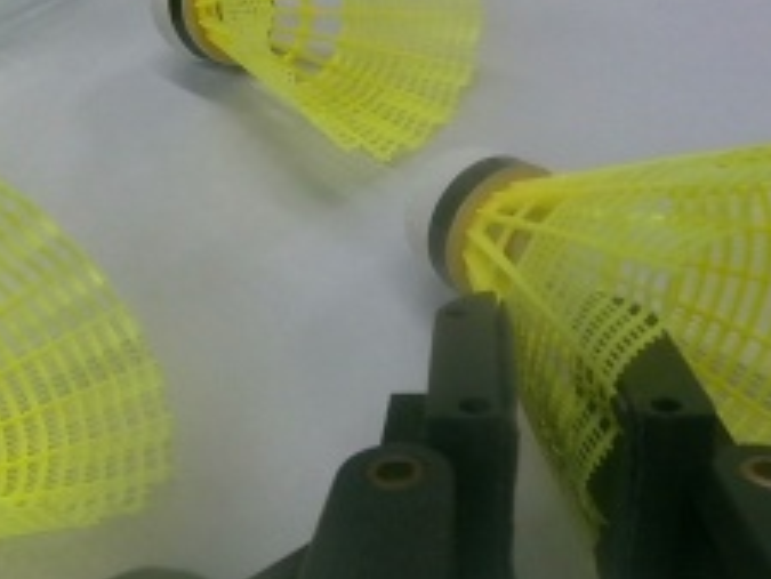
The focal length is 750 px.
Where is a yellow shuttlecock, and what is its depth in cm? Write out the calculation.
Pixel: (330, 1)
Edges: (162, 29), (478, 29)
Apparent size = 478 − 162 = 316 px
True size ≈ 7.8 cm
Depth = focal length × true size / apparent size = 750 × 7.8 / 316 = 18.5 cm
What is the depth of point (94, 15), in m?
0.221
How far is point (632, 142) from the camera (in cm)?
16.9
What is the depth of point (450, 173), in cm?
13.0
